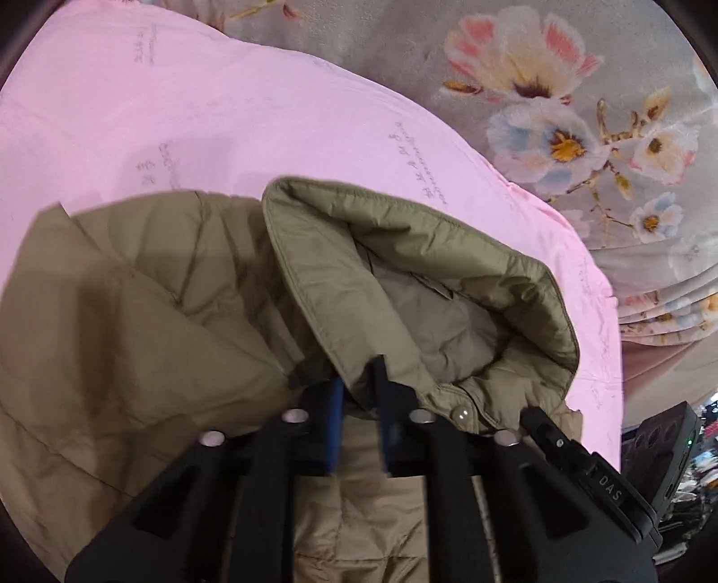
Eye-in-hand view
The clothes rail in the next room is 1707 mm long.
Operator: What's the z-distance of the pink sheet located at <224, 112> from the camera? Give it in mm.
Robot: It's 182mm away.
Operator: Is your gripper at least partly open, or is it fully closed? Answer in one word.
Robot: Open
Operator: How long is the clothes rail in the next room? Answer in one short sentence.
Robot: The clothes rail in the next room is 1707 mm long.
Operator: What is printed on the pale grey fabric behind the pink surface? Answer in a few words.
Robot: Flowers
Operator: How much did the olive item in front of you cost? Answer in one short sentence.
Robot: I can't tell its price from the photo.
Operator: What's the distance to the olive padded jacket located at <134, 336> from the camera position? Give it in mm.
Robot: Its depth is about 88mm.
Operator: how far is the pink sheet located at <224, 112> from the olive padded jacket located at <134, 336> in real life
Give it in mm.
Robot: Roughly 198mm.
